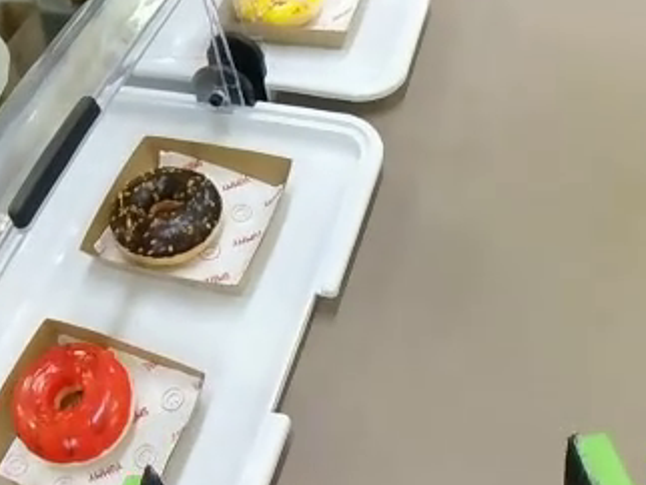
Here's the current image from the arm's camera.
The depth of the spot at pixel column 578, row 47 is 0.706 meters.
The additional distance from the camera to the spot at pixel column 207, row 103, beyond the spot at pixel column 129, row 469, is 0.167 meters.
The camera sees the spot at pixel column 404, row 61 at a depth of 0.673 meters.
From where the picture was taken, the spot at pixel column 620, row 407 is about 0.485 meters away.
Measured in 3D, the distance from the spot at pixel column 564, row 395 to the spot at pixel column 207, row 103 is 0.396 meters.
The spot at pixel column 151, row 191 lies at roughly 0.595 meters from the camera.
